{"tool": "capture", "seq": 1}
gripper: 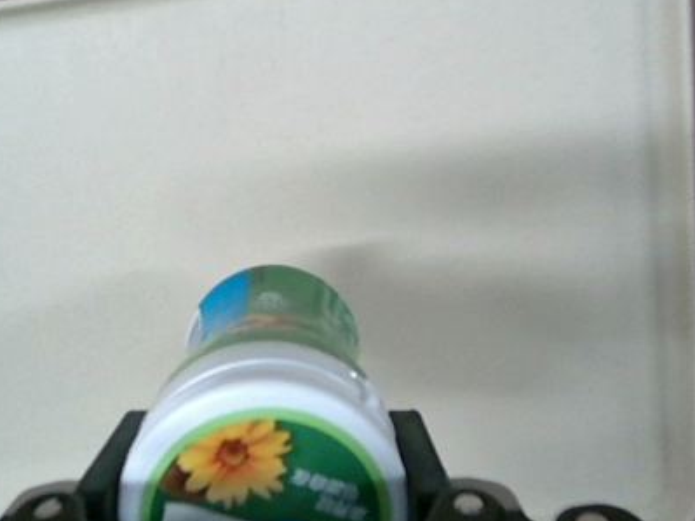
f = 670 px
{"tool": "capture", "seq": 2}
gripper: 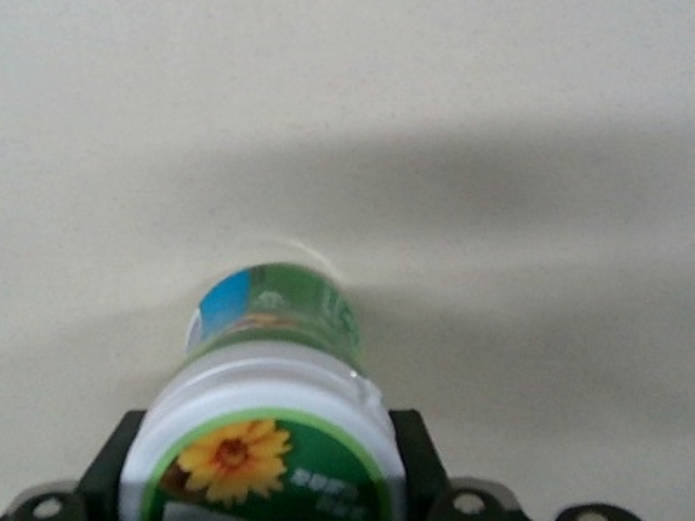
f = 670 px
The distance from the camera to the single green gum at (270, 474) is 123 mm.
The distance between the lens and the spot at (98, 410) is 215 mm.
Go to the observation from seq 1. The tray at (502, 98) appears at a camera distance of 262 mm.
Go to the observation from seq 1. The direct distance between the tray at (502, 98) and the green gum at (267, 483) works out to 189 mm.
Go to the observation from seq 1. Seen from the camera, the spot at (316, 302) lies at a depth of 182 mm.
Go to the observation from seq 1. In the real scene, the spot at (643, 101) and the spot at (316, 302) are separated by 164 mm, point to point.
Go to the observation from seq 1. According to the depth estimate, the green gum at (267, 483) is 123 mm from the camera.
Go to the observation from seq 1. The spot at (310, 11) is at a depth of 252 mm.
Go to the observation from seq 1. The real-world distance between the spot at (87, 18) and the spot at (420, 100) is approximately 135 mm.
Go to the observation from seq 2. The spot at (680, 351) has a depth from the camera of 214 mm.
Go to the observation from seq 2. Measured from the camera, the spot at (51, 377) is 211 mm away.
